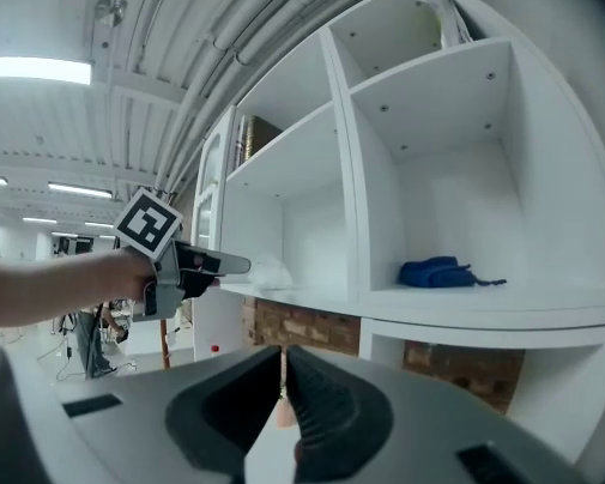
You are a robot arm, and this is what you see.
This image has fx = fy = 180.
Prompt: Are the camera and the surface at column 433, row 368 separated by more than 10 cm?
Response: yes

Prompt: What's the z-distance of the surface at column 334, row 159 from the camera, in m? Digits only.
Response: 0.425

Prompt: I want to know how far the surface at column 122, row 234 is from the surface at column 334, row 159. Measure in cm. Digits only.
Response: 43.6

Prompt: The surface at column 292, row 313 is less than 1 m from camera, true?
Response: yes

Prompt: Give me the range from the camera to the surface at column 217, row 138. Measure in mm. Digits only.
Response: 642

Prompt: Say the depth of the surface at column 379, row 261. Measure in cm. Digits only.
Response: 22.5

